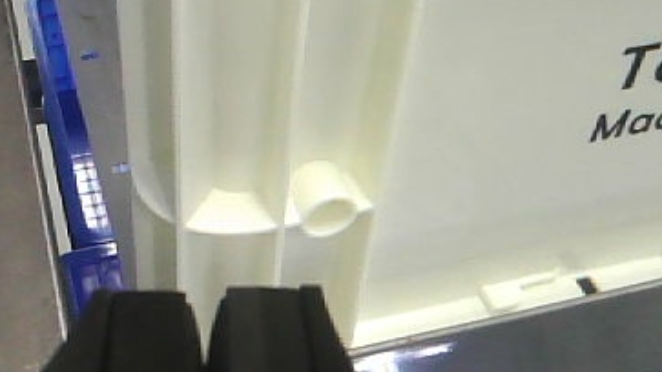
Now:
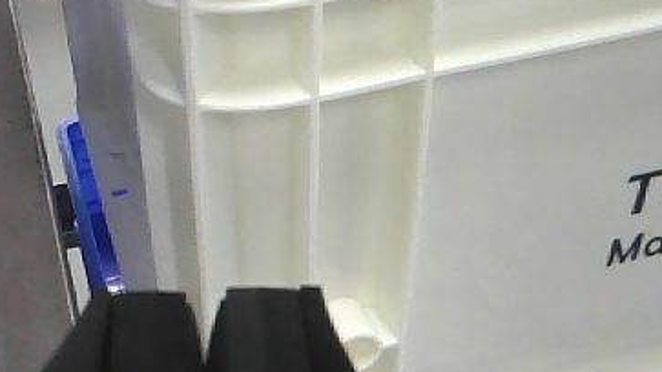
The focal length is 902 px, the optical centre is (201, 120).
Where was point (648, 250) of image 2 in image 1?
[633, 128]
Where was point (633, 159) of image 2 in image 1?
[631, 30]
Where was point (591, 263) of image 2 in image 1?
[575, 138]
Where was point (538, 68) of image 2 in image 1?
out of view
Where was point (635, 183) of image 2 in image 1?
[630, 55]
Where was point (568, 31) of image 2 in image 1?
out of view
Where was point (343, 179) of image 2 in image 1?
[332, 31]
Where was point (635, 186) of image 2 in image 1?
[629, 59]
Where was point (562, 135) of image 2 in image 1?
out of view
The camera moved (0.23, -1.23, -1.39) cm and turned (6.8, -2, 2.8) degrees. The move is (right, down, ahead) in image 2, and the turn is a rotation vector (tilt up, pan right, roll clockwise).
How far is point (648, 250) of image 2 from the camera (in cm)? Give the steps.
Same point in image 1: (633, 128)
Lens distortion: small
Corrected for the turn = (633, 128) rotated by (-6.8, 2, -2.8) degrees = (678, 214)
Parallax in y = 214 − 250 = -36 px
Pixels from centre = 214 − 120 = 94 px
Depth = (focal length × move down − pixels from centre × move ahead) ÷ parallax = (902 × (-1.23) − 94 × (-1.39)) ÷ (-36) = (-1109.46 − (-130.66)) ÷ (-36) = -978.8 ÷ (-36) = 27.2 cm
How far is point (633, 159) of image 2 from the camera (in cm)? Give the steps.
Same point in image 1: (631, 30)
Lens distortion: small
Corrected for the turn = (631, 30) rotated by (-6.8, 2, -2.8) degrees = (665, 115)
Parallax in y = 115 − 159 = -44 px
Pixels from centre = 115 − 120 = -5 px
Depth = (focal length × move down − pixels from centre × move ahead) ÷ parallax = (902 × (-1.23) − (-5) × (-1.39)) ÷ (-44) = (-1109.46 − 6.95) ÷ (-44) = -1116.41 ÷ (-44) = 25.4 cm
